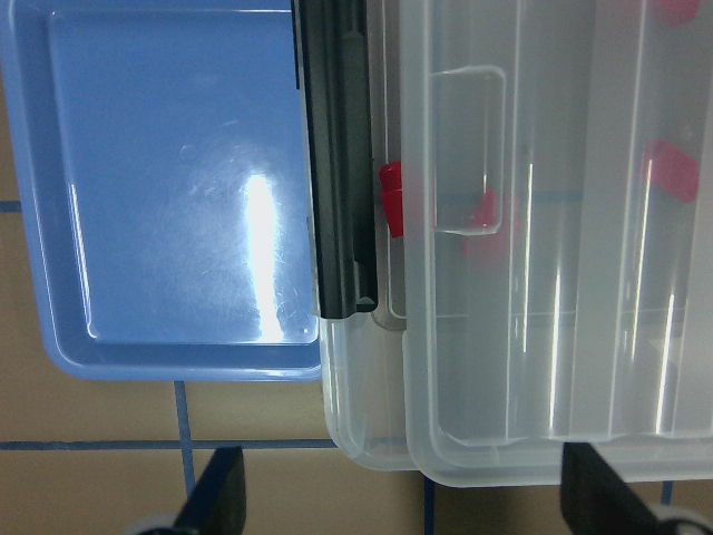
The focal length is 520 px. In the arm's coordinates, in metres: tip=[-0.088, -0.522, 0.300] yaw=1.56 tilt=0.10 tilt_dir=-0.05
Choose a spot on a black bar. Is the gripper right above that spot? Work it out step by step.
Black bar: at (340, 167)
Where the gripper would land: (376, 261)
Offset right in the image ≈ -0.022 m
Offset up in the image ≈ 0.086 m
Image right, in the arm's axes = (cos(yaw), sin(yaw)) = (cos(1.56), sin(1.56)) = (0.011, 1.000)
Image up, in the arm's axes = (-sin(yaw), cos(yaw)) = (-1.000, 0.011)
Move = offset right * image right + offset up * image up = -0.022 * (0.011, 1.000) + 0.086 * (-1.000, 0.011) = (-0.086, -0.021) m
New position = tip + move = (-0.088, -0.522) + (-0.086, -0.021) = (-0.174, -0.543) m
Distance to move = sqrt((-0.086)^2 + (-0.021)^2) = 0.089 m
Lined up (within 0.02 m)? 0.089 >= 0.02, so no
